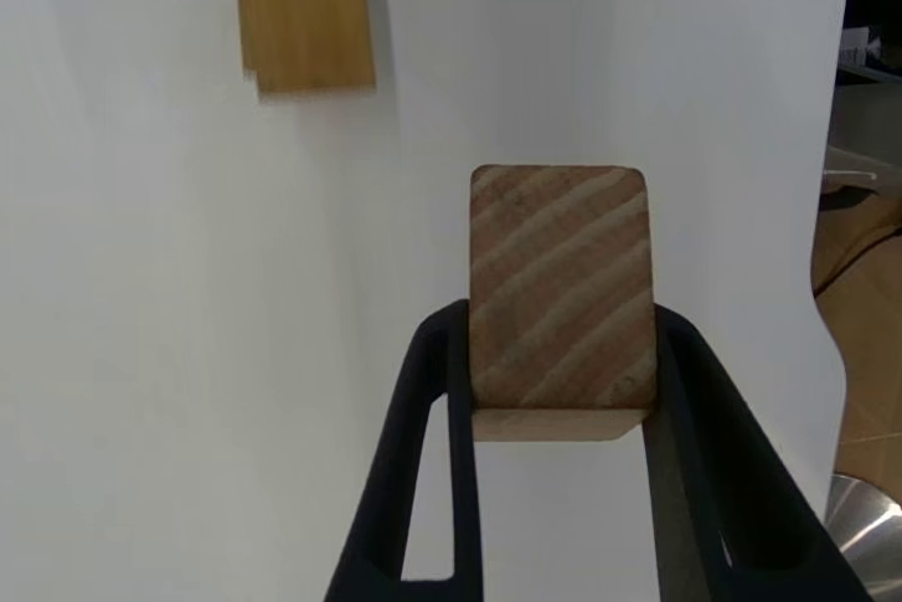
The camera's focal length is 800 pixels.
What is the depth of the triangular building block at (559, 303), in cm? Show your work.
Physical span: about 2.4 cm
Edge pixels: (469, 303), (654, 303)
Apparent span = 654 - 469 = 185 px
Distance from the camera = focal length * physical span / apparent span = 800 * 2.4 / 185 = 10.4 cm
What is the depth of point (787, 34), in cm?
25.6
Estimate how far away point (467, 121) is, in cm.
25.2
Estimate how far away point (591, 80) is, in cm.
25.3
